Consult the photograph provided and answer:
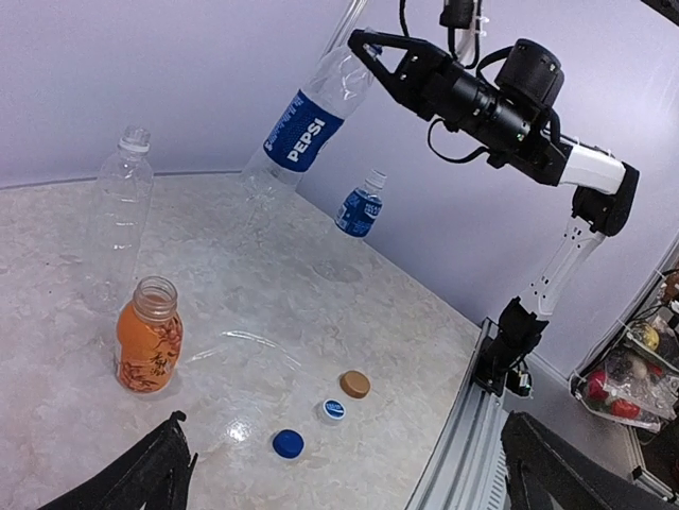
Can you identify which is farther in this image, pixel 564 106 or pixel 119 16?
pixel 564 106

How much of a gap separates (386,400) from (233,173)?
0.672 meters

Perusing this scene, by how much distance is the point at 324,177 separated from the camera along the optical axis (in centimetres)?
105.2

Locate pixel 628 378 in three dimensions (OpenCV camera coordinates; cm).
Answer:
(66.9, 28.6, 65.8)

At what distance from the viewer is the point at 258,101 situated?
34.16 inches

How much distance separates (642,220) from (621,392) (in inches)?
15.73

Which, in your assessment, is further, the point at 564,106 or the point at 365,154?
the point at 365,154

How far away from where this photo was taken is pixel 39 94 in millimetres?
415

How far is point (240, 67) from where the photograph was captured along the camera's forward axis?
74.5cm

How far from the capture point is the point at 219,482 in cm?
28.2

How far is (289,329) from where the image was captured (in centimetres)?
51.8

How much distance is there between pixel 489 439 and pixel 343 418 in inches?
10.31

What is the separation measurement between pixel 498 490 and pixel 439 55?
0.531m

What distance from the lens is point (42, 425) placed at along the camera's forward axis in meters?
0.228

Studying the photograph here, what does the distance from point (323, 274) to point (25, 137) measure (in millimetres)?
591

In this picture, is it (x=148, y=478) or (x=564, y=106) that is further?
(x=564, y=106)

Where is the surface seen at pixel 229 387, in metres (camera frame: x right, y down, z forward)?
(-0.122, 0.145, 0.384)

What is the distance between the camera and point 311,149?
1.229 ft

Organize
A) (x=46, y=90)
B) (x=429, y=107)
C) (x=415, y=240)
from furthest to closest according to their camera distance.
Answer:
1. (x=415, y=240)
2. (x=46, y=90)
3. (x=429, y=107)

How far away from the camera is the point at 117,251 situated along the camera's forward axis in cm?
34.2

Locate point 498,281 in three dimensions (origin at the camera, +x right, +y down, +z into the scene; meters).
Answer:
(0.389, 0.063, 0.871)

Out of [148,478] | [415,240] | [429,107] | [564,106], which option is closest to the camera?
[148,478]

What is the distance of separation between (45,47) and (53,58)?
27 millimetres
